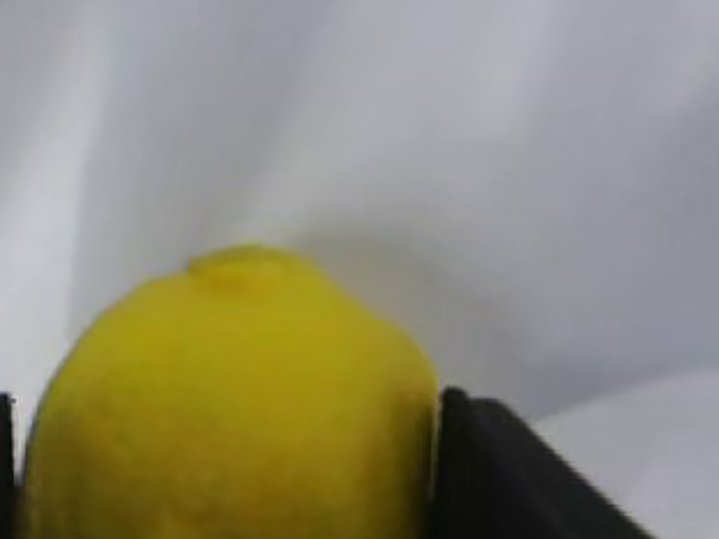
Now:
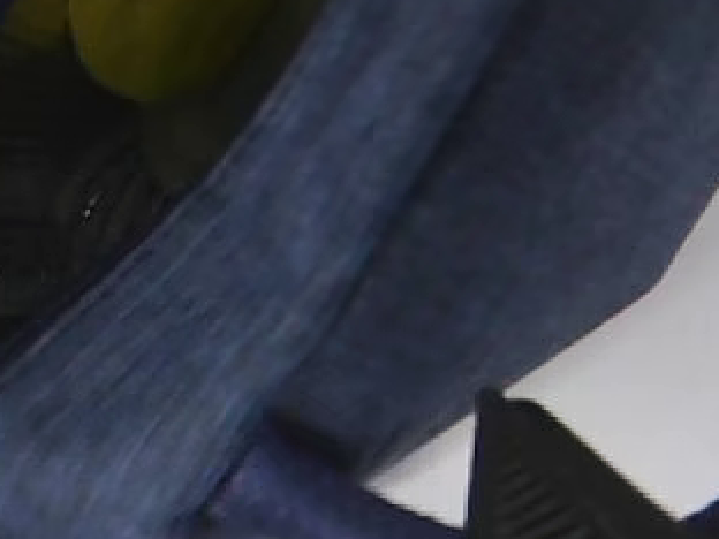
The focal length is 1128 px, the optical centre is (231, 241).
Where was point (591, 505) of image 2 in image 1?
on the gripper
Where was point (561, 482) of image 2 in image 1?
on the gripper
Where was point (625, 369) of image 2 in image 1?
out of view
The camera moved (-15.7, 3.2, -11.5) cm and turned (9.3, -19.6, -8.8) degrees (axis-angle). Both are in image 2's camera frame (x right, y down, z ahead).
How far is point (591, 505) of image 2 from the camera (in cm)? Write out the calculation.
In image 1: it moves with the camera, so can't triangulate
Estimated depth ≈ 9.3 cm
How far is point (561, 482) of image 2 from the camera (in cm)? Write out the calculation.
In image 1: it moves with the camera, so can't triangulate
Estimated depth ≈ 9.7 cm
